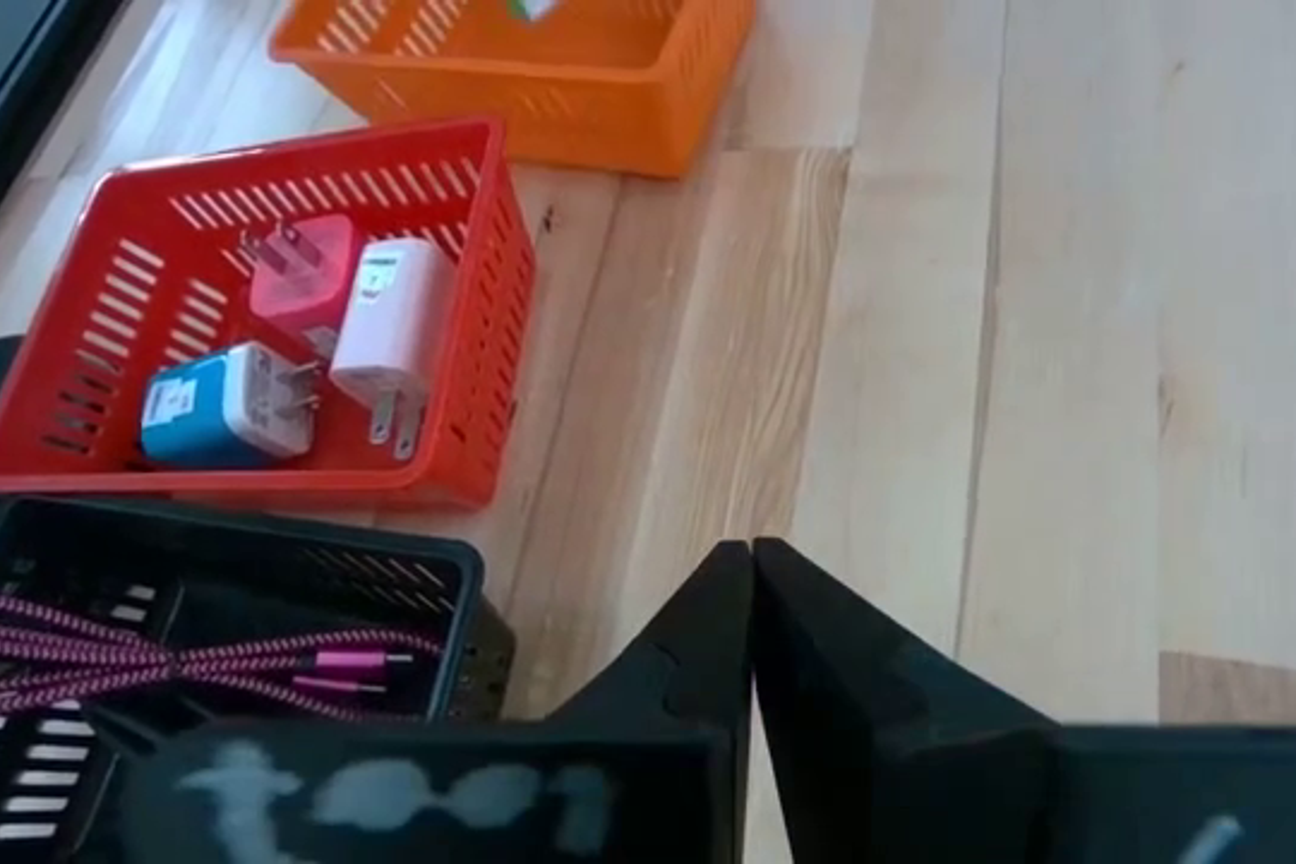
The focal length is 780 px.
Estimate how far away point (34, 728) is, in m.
0.217
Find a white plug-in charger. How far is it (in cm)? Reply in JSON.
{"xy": [404, 277], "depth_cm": 22.2}
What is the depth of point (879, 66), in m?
0.262
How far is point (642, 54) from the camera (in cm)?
29.1
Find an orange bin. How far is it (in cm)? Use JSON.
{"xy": [601, 80], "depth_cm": 22.7}
